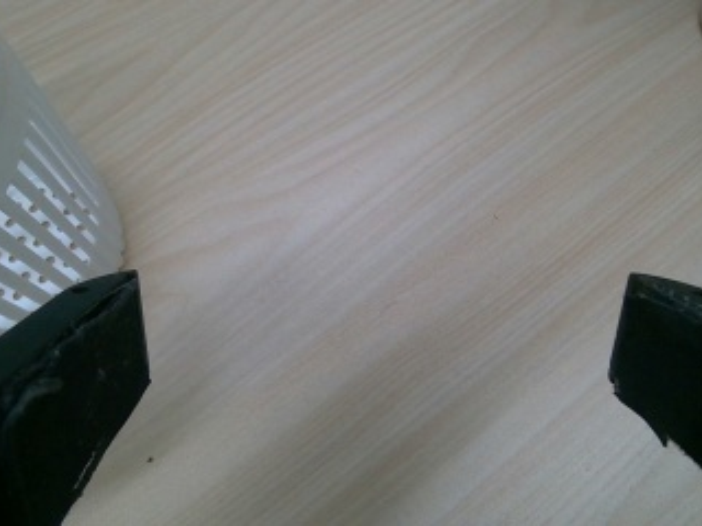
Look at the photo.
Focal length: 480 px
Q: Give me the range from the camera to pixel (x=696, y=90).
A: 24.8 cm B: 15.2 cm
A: A
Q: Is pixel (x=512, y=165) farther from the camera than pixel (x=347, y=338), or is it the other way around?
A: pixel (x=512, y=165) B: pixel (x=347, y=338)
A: A
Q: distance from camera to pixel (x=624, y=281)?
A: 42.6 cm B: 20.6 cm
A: B
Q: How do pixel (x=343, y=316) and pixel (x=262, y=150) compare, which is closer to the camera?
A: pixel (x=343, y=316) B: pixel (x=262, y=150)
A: A
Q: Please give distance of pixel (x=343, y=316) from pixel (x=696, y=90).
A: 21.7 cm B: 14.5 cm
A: A
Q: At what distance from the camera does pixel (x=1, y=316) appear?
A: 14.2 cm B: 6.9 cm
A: A
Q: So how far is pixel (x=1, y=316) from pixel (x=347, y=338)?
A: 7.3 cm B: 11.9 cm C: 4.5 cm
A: B
